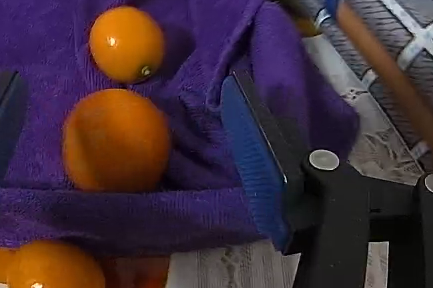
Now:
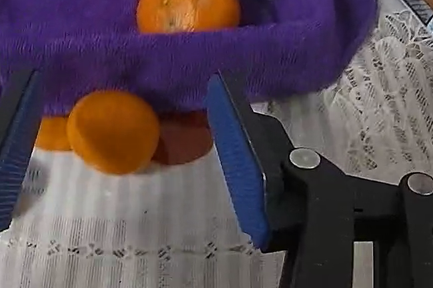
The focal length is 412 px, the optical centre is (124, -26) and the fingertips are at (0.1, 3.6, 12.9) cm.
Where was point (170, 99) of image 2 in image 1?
[118, 246]
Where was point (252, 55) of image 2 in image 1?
[209, 217]
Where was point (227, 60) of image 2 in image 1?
[180, 218]
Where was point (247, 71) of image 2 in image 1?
[203, 228]
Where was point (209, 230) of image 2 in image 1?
out of view
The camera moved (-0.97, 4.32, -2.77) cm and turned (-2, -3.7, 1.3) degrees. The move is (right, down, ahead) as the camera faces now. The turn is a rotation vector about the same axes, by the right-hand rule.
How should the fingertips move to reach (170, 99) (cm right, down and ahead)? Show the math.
Match in image 1: (118, 246)
Lens distortion: too large to triangulate
Depth ≈ 15.1 cm
Right of the camera = (x - centre x) × depth / focal length = (170 - 124) × 15.1 / 412 = 1.7 cm
Down from the camera = (y - centre y) × depth / focal length = (99 - (-26)) × 15.1 / 412 = 4.6 cm
Offset = (right, down, depth) - fingertips = (1.7, 4.6, 15.1) - (0.1, 3.6, 12.9) = (1.6, 1.0, 2.2) cm
Between the fingers? no
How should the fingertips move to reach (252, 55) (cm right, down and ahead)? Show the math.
Match in image 1: (209, 217)
Lens distortion: too large to triangulate
Depth ≈ 13.9 cm
Right of the camera ≈ 4.5 cm
Down from the camera ≈ 2.9 cm
Offset = (right, down, depth) - fingertips = (4.5, 2.9, 13.9) - (0.1, 3.6, 12.9) = (4.4, -0.7, 1.0) cm
Between the fingers? maybe
